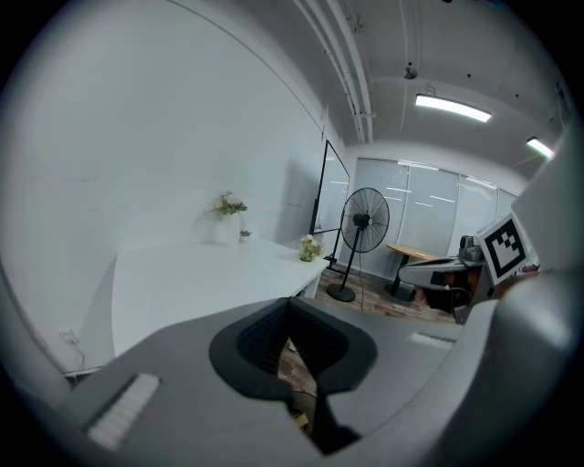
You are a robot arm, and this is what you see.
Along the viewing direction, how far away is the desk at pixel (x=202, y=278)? 0.407 metres
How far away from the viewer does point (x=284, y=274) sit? 0.566 metres
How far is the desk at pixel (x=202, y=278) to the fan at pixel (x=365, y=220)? 1.711 metres
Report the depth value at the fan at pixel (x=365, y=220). 1.572 metres
